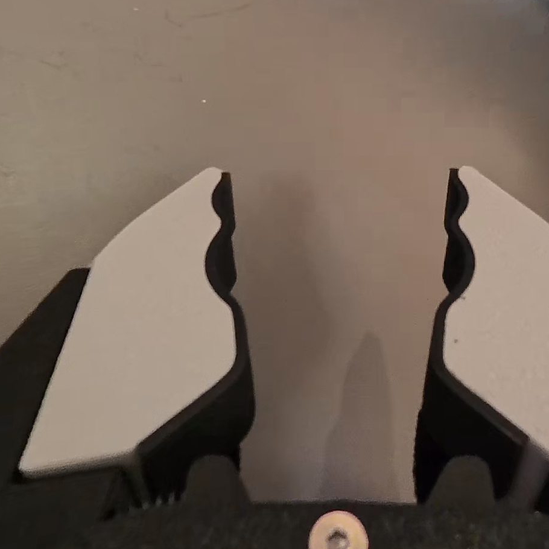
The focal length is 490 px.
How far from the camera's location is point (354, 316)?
0.200m

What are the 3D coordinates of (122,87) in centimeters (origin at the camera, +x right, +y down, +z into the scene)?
(-5.7, -7.4, 19.0)

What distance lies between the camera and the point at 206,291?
0.291 ft

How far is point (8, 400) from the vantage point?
0.251 ft

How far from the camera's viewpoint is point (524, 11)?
300 mm

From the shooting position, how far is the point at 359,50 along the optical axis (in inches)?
9.31

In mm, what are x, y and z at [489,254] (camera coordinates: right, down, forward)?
(42, -4, 89)

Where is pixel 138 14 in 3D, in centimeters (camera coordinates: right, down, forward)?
(-5.6, -10.9, 19.9)

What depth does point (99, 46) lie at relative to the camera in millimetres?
190

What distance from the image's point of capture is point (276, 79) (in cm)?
21.5

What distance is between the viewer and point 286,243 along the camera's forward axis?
19.8 cm

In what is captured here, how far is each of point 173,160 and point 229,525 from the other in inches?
6.12

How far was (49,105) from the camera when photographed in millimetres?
179
